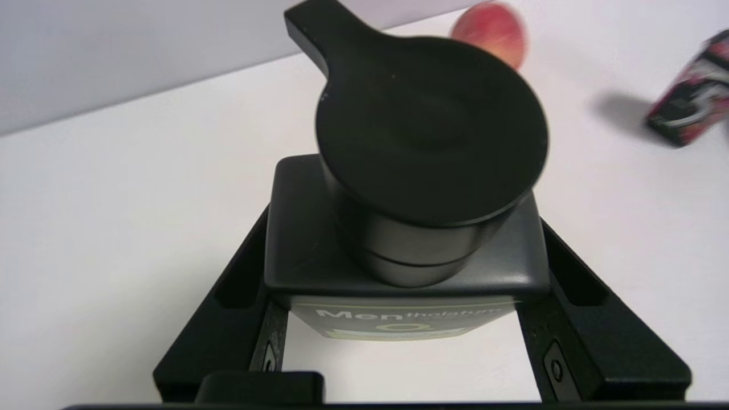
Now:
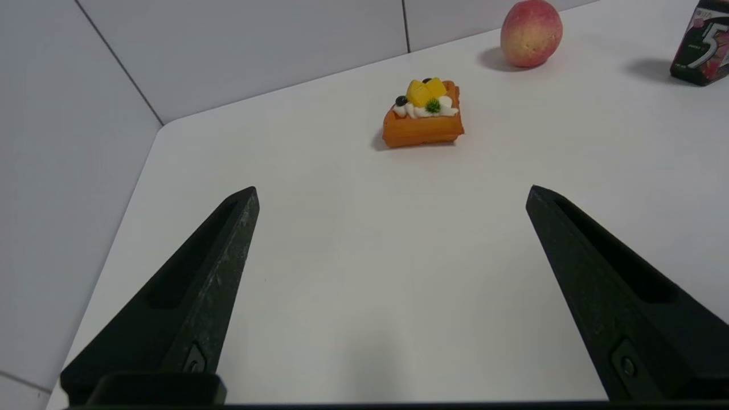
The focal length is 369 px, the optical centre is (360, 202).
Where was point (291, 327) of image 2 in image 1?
out of view
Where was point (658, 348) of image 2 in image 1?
on the gripper
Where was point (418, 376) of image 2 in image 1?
out of view
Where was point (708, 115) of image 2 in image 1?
[686, 196]
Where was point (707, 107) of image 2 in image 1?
[684, 184]
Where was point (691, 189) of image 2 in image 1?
[677, 322]
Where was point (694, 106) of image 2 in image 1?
[671, 179]
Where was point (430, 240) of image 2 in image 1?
out of view
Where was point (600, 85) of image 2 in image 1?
[567, 133]
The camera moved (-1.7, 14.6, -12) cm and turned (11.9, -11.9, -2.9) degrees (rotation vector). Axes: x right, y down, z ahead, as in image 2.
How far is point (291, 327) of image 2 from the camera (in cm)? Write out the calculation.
In image 1: out of view, so can't triangulate
Estimated depth ≈ 28.5 cm
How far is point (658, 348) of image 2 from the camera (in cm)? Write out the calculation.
In image 1: it moves with the camera, so can't triangulate
Estimated depth ≈ 6.7 cm
